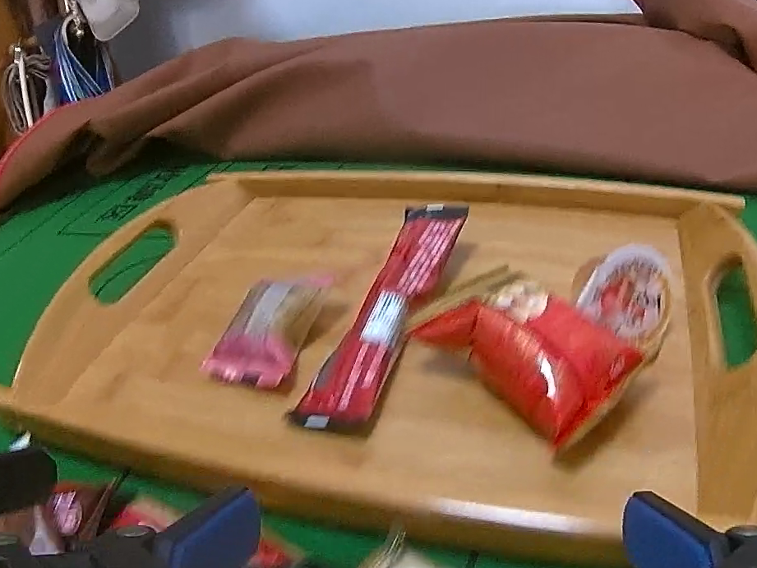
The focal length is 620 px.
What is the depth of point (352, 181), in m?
0.401
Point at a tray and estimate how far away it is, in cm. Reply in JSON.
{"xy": [111, 383], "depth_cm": 27.4}
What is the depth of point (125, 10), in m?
0.700
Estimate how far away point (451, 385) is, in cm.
25.8
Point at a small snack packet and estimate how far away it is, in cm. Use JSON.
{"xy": [257, 350], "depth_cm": 26.0}
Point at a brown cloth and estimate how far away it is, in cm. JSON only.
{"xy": [713, 90], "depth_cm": 44.5}
